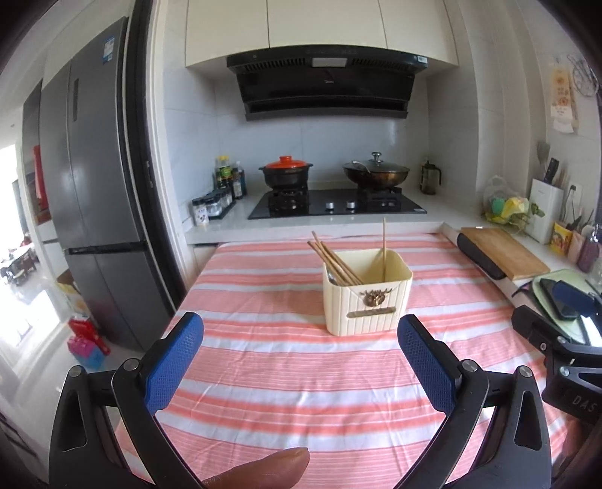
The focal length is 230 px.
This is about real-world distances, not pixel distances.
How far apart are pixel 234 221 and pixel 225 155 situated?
50.9 cm

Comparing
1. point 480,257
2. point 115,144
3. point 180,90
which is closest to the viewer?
point 480,257

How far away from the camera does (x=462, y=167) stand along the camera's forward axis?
2.844 ft

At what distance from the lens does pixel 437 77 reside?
849mm

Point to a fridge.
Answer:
(97, 211)

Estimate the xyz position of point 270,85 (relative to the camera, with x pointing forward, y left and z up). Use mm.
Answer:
(922, 140, 795)

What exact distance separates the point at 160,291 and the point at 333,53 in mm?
1274

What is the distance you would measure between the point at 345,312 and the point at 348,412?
178 millimetres

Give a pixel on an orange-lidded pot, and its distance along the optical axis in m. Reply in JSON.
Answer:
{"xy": [285, 175], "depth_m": 0.976}

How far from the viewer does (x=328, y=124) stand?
3.810 feet

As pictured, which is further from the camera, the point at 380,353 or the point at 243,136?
the point at 243,136

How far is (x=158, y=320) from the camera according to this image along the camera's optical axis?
99.6 cm

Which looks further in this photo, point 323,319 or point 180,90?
point 180,90

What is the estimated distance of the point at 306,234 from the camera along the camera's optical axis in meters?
0.826

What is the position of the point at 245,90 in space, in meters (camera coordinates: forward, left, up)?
(0.932, 0.266, 0.783)

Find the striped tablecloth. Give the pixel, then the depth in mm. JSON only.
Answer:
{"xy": [301, 361], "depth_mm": 385}

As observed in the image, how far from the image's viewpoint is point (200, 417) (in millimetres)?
275

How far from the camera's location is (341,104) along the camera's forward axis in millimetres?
1027

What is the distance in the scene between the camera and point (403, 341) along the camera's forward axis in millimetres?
98

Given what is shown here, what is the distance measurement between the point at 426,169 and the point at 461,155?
0.907 ft

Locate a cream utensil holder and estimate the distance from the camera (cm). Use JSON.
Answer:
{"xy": [367, 299], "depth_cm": 38.8}

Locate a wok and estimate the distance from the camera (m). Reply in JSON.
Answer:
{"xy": [376, 175], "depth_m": 0.897}

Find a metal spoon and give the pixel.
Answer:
(332, 277)
